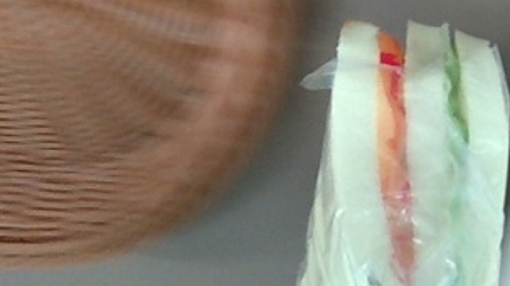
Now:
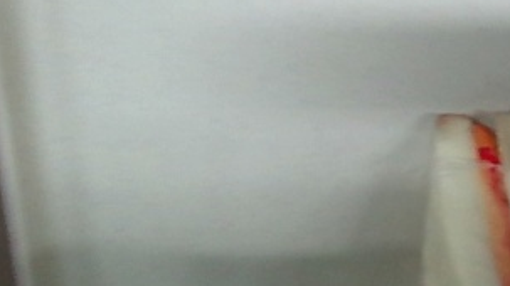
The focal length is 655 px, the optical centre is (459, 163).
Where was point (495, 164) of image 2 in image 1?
moved
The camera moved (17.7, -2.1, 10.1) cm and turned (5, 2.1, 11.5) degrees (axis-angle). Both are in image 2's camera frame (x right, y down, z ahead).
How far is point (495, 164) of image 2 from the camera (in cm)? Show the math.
In image 1: it moved, so can't triangulate
Depth ~ 19.4 cm
